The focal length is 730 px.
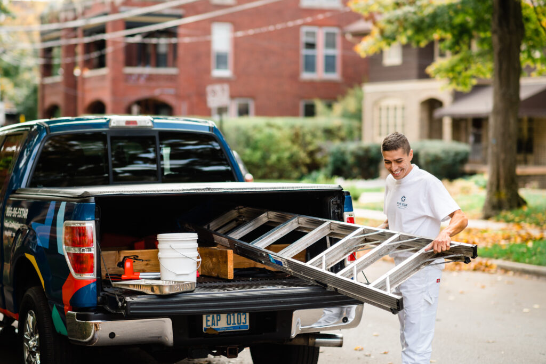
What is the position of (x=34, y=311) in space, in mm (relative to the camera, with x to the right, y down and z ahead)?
(-1654, 898, 5031)

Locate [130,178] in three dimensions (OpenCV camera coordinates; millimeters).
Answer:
(-1363, -36, 6934)

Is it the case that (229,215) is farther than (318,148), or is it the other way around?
(318,148)

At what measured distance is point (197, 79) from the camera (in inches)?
1393

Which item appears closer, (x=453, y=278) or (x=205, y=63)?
(x=453, y=278)

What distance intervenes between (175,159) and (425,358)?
3.33m

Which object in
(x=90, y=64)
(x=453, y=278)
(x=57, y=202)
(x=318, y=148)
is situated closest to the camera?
(x=57, y=202)

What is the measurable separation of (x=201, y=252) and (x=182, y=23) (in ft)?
97.0

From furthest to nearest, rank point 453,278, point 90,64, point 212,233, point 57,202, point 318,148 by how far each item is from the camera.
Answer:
point 90,64 → point 318,148 → point 453,278 → point 212,233 → point 57,202

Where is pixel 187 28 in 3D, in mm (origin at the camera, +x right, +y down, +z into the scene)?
(-4142, -7432, 35125)

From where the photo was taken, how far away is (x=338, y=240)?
213 inches

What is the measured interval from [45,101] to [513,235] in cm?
3557

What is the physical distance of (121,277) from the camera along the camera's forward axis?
17.4ft

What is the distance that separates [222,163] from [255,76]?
29683mm

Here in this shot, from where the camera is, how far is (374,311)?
859 centimetres

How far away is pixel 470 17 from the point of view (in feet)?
58.9

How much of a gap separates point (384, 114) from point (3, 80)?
23.2 meters

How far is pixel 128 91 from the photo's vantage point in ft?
116

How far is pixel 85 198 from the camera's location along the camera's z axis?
4.47m

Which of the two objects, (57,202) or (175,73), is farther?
(175,73)

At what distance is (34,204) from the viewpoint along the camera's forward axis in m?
5.17

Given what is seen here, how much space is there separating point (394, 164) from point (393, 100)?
1125 inches

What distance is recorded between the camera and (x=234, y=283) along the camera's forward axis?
5.08m
